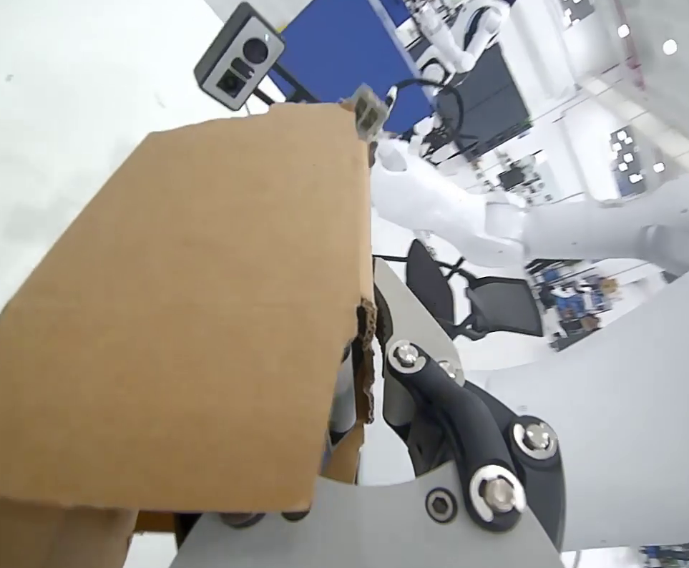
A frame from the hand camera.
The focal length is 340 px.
> Guess how far the spot at column 683, row 122 is from the lens. Round it.
about 444 centimeters
> Which object lies further away from the lens, the spot at column 436, row 74 or the spot at column 193, row 362?
the spot at column 436, row 74
> Along the viewing direction, how far away is the spot at column 630, row 526? Round it.
about 30 centimeters
> Is the spot at column 56, row 257 further away from the camera than the spot at column 460, row 77? (Y/N)
N
> Find the distance between the spot at column 72, row 250 and the camera. Round it.
about 8 centimeters
> how far between the spot at column 193, row 362 and the spot at column 460, row 77
Round it.
about 252 centimeters
